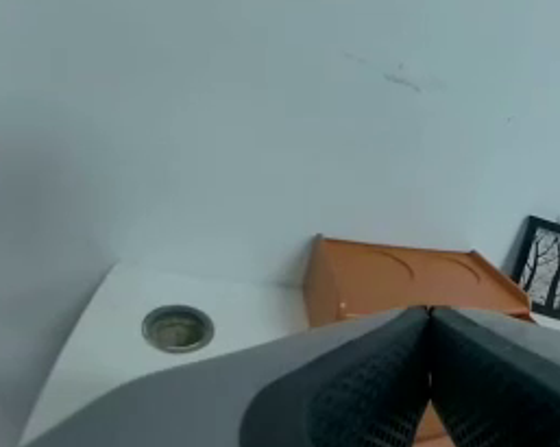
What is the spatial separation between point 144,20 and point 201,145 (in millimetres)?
146

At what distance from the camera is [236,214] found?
1.366 ft

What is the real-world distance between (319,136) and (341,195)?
0.260 feet

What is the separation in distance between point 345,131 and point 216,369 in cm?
33.7

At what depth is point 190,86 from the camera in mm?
357

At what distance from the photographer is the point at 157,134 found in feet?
1.239

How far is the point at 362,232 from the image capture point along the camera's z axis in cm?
43.2

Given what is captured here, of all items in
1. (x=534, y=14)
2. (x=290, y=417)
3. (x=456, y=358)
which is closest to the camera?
(x=290, y=417)

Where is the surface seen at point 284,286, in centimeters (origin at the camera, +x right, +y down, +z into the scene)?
(0.4, 8.2, 45.6)

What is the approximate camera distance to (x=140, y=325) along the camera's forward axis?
0.354m

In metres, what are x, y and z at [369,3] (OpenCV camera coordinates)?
(0.084, -0.249, 0.316)

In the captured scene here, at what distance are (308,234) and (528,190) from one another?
0.357 meters

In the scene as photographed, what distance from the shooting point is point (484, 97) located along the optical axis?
14.15 inches

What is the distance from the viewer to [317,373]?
0.261 feet

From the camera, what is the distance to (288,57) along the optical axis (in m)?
0.344

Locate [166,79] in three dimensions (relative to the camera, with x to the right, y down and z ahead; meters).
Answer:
(-0.129, -0.146, 0.354)

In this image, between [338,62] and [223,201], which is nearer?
[338,62]

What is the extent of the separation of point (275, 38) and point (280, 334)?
0.320 meters

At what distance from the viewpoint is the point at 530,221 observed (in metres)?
0.438

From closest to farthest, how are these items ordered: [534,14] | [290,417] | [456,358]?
[290,417]
[456,358]
[534,14]

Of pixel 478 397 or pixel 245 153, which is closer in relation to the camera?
pixel 478 397

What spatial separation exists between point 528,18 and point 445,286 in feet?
1.317

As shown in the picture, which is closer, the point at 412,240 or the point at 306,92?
the point at 306,92
